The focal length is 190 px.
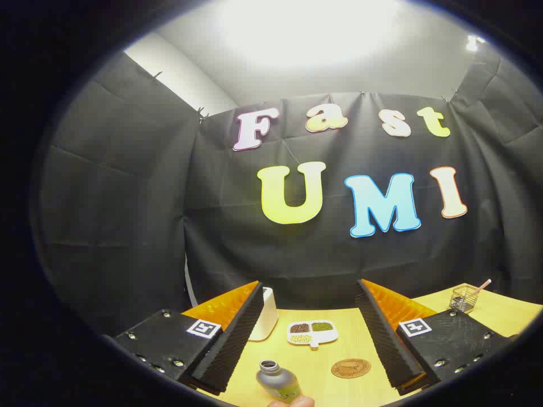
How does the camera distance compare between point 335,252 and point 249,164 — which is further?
point 249,164

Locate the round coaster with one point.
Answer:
(351, 368)

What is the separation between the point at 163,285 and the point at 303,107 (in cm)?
120.8

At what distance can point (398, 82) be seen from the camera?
1.322 metres

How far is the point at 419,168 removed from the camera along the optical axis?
629 mm

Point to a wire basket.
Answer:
(463, 299)

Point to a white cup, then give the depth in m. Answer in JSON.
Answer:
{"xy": [266, 321], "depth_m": 0.425}

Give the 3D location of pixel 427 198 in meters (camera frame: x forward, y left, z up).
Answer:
(0.590, -0.658, 0.033)

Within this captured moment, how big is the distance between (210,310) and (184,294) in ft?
2.773

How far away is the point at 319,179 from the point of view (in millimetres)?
742

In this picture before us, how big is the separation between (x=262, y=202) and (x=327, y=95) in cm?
78.5

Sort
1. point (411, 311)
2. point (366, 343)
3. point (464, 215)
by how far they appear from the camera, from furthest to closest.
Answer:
point (464, 215)
point (366, 343)
point (411, 311)

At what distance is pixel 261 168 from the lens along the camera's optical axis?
83.2 cm

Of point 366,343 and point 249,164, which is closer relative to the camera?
point 366,343

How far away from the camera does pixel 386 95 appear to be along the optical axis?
2.516 feet

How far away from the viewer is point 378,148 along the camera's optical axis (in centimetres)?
70.5

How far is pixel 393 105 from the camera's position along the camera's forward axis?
0.736 metres

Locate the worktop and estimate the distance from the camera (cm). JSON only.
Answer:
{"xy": [339, 345], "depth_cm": 32.3}

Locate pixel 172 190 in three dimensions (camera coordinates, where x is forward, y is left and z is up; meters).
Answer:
(0.831, 0.500, 0.075)

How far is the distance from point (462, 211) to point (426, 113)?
683 millimetres

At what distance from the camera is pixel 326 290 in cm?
62.8

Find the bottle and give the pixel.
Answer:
[278, 381]
